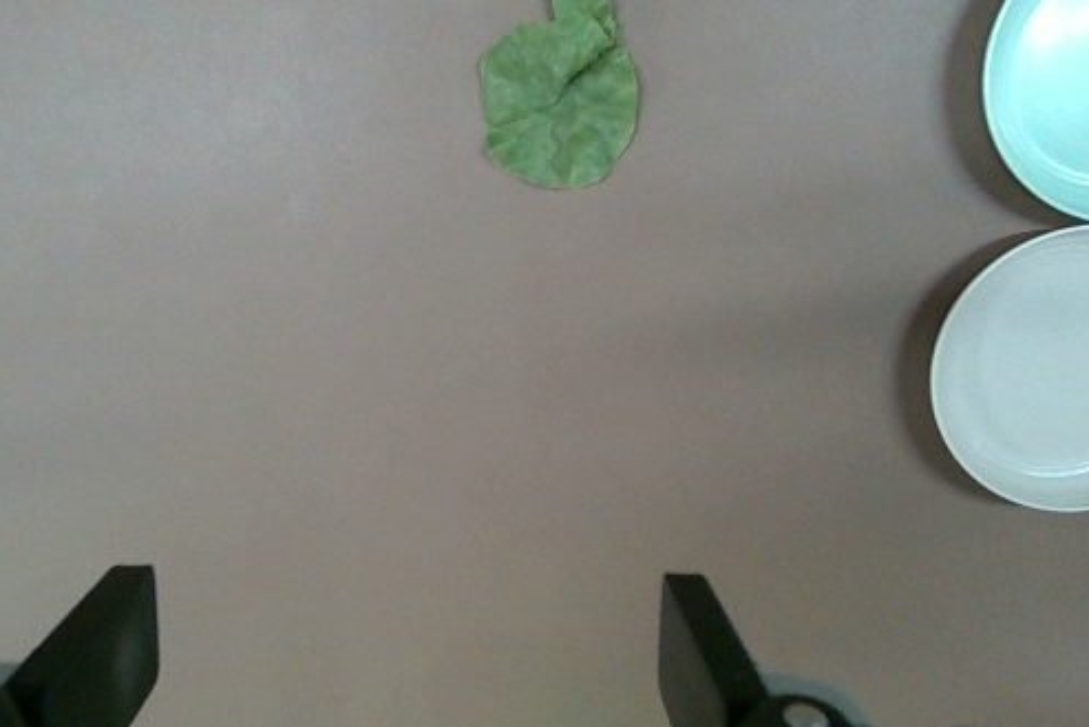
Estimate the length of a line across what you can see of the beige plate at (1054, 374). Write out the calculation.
Real size ≈ 19.1 cm
Opposite edges: (1048, 235), (1048, 507)
Size in the image = 507 - 235 = 272 px
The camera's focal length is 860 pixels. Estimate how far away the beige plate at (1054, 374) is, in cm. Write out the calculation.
Distance = focal length · real size / size in the image = 860 · 19.1 / 272 = 60.4 cm
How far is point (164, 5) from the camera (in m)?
0.576
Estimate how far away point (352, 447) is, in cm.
62.8
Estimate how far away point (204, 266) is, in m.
0.609
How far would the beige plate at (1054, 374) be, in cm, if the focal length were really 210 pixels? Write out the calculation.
Distance = focal length · real size / size in the image = 210 · 19.1 / 272 = 14.7 cm
